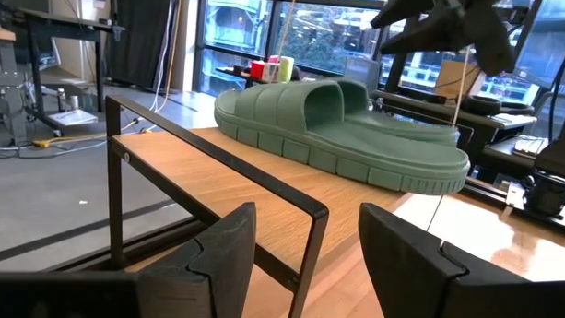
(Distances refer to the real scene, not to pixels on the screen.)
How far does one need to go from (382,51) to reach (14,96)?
293.8cm

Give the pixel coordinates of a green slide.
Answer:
[343, 134]

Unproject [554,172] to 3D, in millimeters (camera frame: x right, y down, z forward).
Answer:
(525, 27, 572)

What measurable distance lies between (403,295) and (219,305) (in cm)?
4.5

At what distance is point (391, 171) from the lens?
8.36 inches

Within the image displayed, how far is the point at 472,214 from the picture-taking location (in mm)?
574

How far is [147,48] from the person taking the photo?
4214mm

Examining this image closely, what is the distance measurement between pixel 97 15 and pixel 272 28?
76.29 inches

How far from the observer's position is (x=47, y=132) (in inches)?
100.97

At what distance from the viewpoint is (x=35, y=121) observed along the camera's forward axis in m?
2.66

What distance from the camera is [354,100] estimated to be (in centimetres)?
36.0

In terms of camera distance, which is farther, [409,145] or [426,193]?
[409,145]

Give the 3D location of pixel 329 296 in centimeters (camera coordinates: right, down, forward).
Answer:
(4.8, 14.0, 30.0)

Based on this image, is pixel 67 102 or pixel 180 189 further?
pixel 67 102

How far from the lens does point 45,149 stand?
91.59 inches

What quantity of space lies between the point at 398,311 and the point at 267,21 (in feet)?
14.21

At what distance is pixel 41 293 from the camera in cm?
3.5

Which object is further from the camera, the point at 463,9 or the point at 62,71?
the point at 62,71
